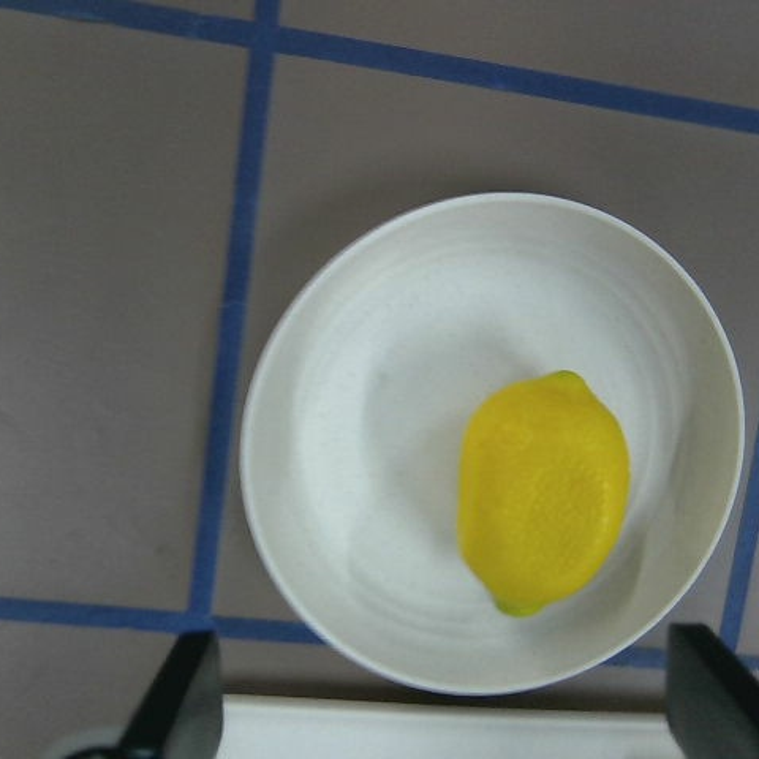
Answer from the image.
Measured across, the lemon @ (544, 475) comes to 5.9 centimeters.
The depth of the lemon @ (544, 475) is 25.6 centimeters.
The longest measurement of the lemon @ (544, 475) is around 8.7 centimeters.
